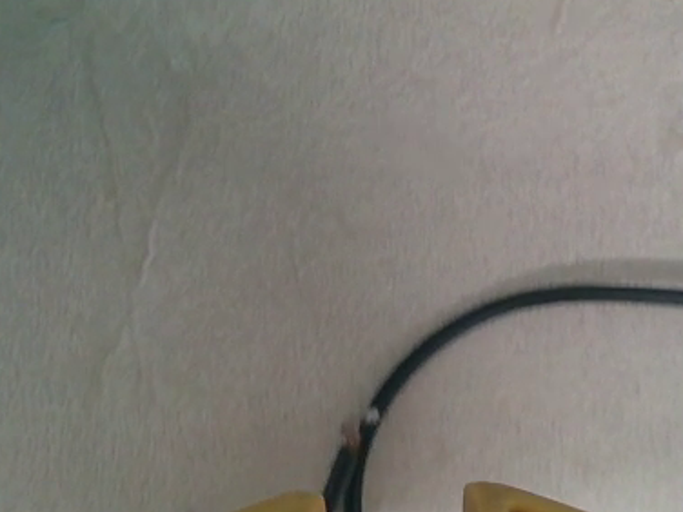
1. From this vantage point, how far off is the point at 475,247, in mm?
124 mm from the camera.
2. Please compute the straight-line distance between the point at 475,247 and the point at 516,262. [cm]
Looks like 0.8 cm.
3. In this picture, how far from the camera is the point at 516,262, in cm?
Its depth is about 12.4 cm.
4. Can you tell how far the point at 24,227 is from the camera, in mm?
The point at 24,227 sits about 124 mm away.
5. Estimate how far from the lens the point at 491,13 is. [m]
Maybe 0.125 m.
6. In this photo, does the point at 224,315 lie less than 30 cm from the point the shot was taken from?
Yes
